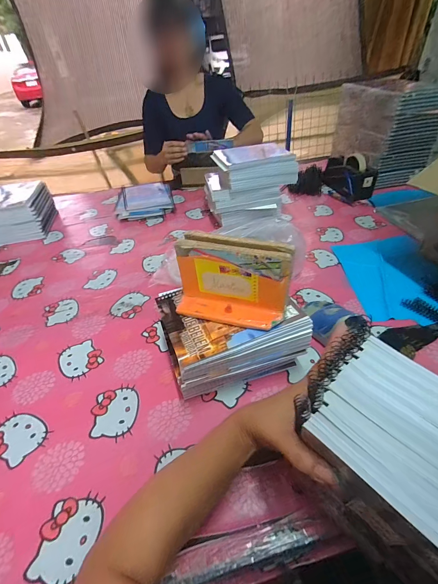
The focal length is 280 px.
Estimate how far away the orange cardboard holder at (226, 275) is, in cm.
39.3
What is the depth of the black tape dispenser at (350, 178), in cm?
98.6
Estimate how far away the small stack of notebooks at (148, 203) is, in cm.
101.0
